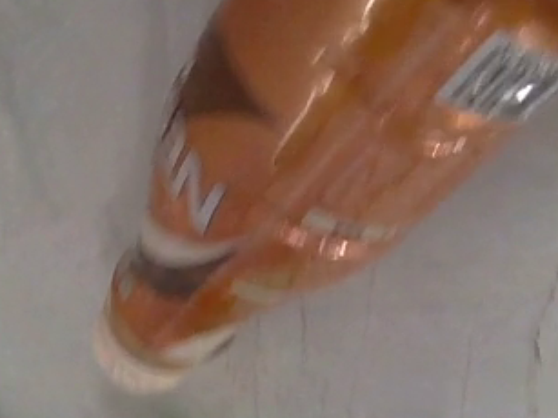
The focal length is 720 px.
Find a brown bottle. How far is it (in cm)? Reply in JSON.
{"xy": [346, 88], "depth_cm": 10.7}
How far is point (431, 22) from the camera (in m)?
0.096
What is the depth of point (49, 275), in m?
0.244
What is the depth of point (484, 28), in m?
0.095
